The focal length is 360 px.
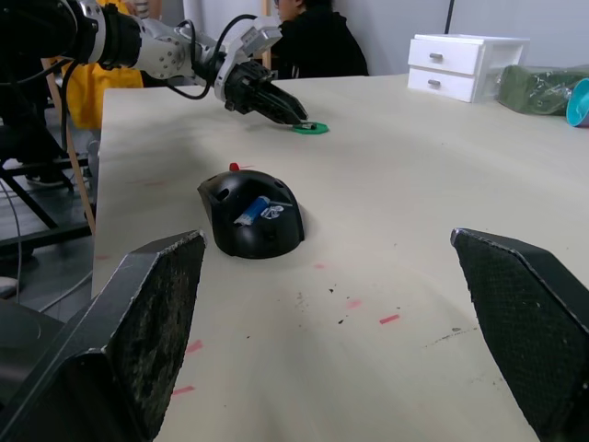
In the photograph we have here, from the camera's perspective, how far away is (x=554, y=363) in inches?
2.49

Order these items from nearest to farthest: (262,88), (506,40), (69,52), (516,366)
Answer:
(516,366), (69,52), (262,88), (506,40)

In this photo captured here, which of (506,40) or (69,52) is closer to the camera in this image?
(69,52)

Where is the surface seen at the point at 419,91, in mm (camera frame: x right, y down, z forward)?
(270, -268, 791)

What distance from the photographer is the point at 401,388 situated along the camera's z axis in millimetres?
144

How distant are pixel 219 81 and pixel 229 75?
0.050 ft

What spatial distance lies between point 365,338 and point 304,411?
47 mm

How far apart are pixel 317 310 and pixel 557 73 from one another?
0.62 m

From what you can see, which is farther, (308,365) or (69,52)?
(69,52)

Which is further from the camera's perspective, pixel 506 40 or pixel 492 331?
pixel 506 40

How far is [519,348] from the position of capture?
73 mm

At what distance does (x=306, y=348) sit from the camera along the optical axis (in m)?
0.16

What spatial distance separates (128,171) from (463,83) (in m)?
0.62

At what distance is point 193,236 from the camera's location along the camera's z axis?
95mm

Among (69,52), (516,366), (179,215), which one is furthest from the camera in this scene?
(69,52)

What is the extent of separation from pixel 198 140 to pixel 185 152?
4.3 cm

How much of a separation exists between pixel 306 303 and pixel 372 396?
0.06 m

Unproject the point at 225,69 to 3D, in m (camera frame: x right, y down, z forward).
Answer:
(-0.086, -0.176, 0.441)

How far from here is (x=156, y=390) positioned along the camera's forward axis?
0.224 feet

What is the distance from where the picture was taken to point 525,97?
0.60m

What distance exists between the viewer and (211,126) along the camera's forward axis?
1.585 ft

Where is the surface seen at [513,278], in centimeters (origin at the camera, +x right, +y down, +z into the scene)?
(4.5, 1.3, 7.5)

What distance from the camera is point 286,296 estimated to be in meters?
0.19
